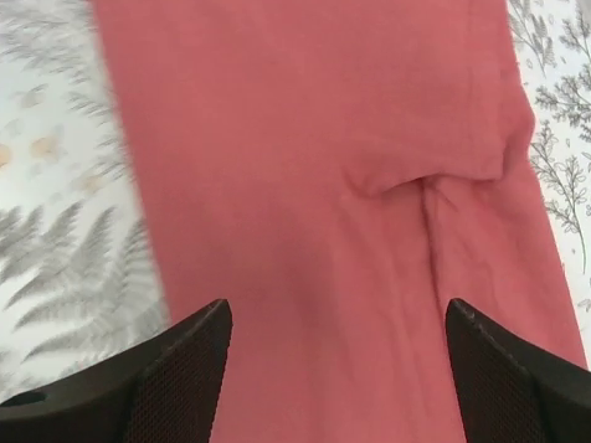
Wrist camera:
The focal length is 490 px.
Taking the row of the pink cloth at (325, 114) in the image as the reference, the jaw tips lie below it.
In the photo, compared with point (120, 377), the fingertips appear higher.
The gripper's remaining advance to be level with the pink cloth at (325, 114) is 0.173 m.
